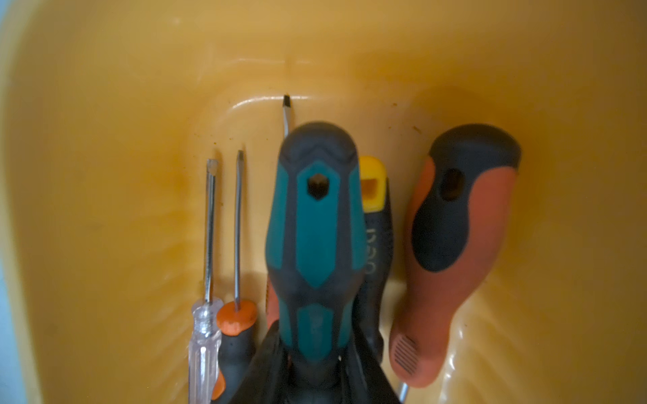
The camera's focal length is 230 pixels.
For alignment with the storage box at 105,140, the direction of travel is left.
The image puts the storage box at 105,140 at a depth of seven centimetres.
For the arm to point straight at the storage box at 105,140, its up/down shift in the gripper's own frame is seven centimetres up.
